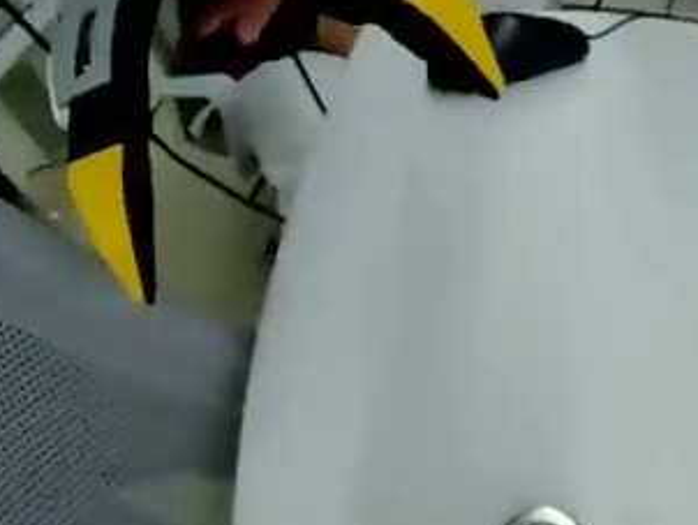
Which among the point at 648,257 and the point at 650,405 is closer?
the point at 650,405

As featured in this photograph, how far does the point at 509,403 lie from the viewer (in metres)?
0.186

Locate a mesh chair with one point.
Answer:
[19, 472]

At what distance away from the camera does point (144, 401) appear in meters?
0.208

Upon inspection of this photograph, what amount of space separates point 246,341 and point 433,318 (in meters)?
0.099

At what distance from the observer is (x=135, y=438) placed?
20.0 cm

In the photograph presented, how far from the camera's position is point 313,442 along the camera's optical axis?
8.13 inches

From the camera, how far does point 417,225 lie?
25.0 cm

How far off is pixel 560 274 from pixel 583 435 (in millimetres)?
77

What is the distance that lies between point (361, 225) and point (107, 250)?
14.8 centimetres

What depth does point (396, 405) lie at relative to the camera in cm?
20.2

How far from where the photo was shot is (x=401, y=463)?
18.8 centimetres

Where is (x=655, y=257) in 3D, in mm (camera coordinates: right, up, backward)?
(141, 7, -198)

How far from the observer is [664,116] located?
9.67 inches

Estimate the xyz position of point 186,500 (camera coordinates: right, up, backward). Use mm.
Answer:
(-85, -103, -206)

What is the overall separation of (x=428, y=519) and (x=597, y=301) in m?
0.120

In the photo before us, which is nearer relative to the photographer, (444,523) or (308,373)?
(444,523)

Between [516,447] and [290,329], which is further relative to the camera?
[290,329]
